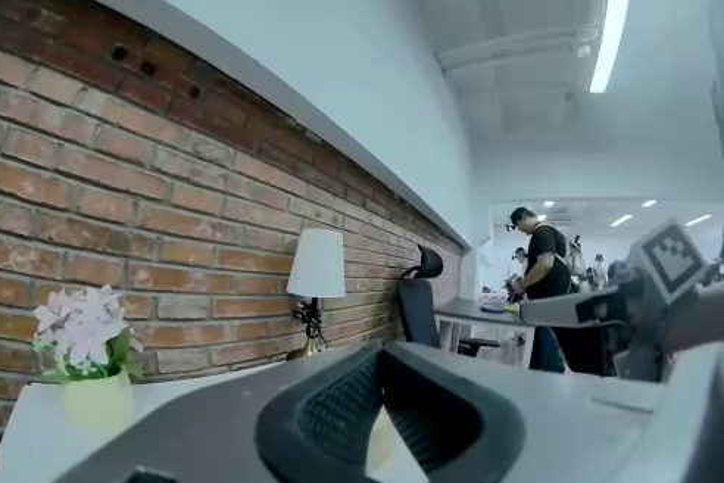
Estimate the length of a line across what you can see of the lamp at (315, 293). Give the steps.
Real span ≈ 13.8 cm
Edges: (292, 293), (345, 293)
Span in pixels = 345 - 292 = 53 px
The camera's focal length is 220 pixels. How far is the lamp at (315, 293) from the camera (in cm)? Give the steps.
Distance = focal length · real span / span in pixels = 220 · 13.8 / 53 = 57.3 cm
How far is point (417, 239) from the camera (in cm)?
150.9
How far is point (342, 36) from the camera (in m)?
0.59
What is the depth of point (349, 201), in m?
0.88
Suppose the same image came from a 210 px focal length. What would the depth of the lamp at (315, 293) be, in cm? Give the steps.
Distance = focal length · real span / span in pixels = 210 · 13.8 / 53 = 54.7 cm
